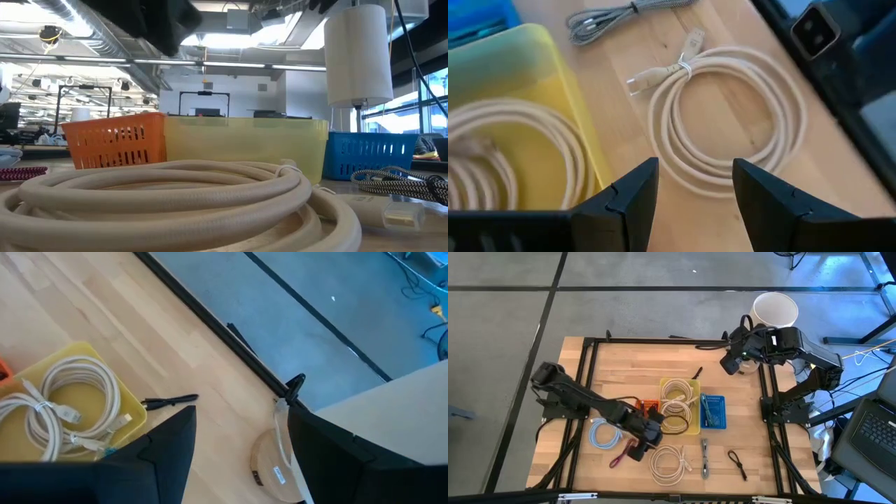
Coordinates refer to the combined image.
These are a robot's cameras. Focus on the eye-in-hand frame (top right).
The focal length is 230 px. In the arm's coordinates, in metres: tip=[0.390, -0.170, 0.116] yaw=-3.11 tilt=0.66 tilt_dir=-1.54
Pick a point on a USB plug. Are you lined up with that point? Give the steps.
USB plug: at (693, 40)
Going straight down, the gripper lands at: (685, 184)
Gap right in the picture ≈ 0.011 m
Gap up in the picture ≈ 0.161 m
Picture right, in the arm's axes = (cos(yaw), sin(yaw)) = (cos(-3.11), sin(-3.11)) = (-1.000, -0.032)
Picture up, in the arm's axes = (-sin(yaw), cos(yaw)) = (0.032, -1.000)
Move = gap right × picture right + gap up × picture up = 0.011 × (-1.000, -0.032) + 0.161 × (0.032, -1.000) = (-0.006, -0.161) m
Target = tip + move = (0.390, -0.170) + (-0.006, -0.161) = (0.384, -0.331) m
Distance to move = √((-0.006)² + (-0.161)²) = 0.161 m
Lined up (within 0.02 m)? 0.161 ≥ 0.02, so no
